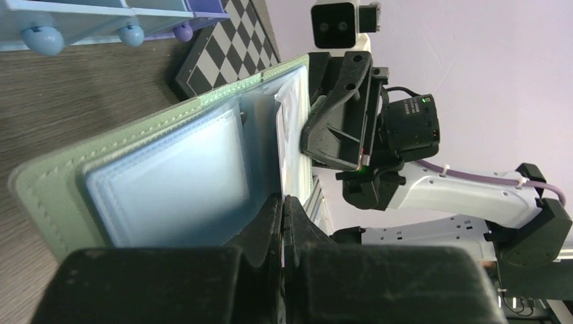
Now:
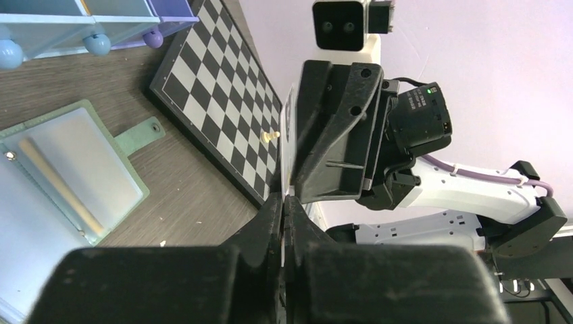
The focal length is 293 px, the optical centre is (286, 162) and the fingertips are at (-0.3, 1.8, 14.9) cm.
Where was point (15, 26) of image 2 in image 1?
[58, 15]
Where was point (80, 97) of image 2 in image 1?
[108, 85]
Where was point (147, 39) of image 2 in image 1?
[178, 32]
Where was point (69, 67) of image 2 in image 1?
[101, 54]
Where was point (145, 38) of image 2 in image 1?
[175, 31]
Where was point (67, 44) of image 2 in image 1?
[102, 33]
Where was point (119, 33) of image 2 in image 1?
[151, 25]
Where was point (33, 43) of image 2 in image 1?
[72, 31]
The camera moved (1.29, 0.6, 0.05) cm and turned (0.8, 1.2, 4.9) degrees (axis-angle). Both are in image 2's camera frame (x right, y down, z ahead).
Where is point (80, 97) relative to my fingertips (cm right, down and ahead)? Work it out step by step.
Match in image 1: (108, 85)
Lens distortion: small, but the parallax is too slight for a reliable depth
Depth ≈ 25.2 cm
Right of the camera ≈ -18.0 cm
Down from the camera ≈ -5.7 cm
Offset = (right, down, depth) − fingertips = (-18.0, -5.7, 25.2) − (-0.3, 1.8, 14.9) = (-17.7, -7.5, 10.3) cm
Would the fingertips close on that exact spot? no
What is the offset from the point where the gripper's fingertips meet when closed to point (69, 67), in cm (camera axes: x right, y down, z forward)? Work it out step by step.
Match in image 1: (101, 54)
Lens distortion: small
Corrected for the turn = (101, 54) rotated by (-0.8, -1.2, -4.9) degrees = (85, 74)
Parallax in x = 85 − 69 = 16 px
Pixels from centre = 85 − 286 = -201 px
Depth = (focal length × move right − pixels from centre × move ahead) / parallax = (293 × 1.29 − (-201) × 0.05) / 16 = (377.97 − (-10.05)) / 16 = 388.02 / 16 = 24.3 cm
Right of the camera ≈ -18.3 cm
Down from the camera ≈ -8.0 cm
Offset = (right, down, depth) − fingertips = (-18.3, -8.0, 24.3) − (-0.3, 1.8, 14.9) = (-18.0, -9.8, 9.4) cm
Would the fingertips close on that exact spot? no
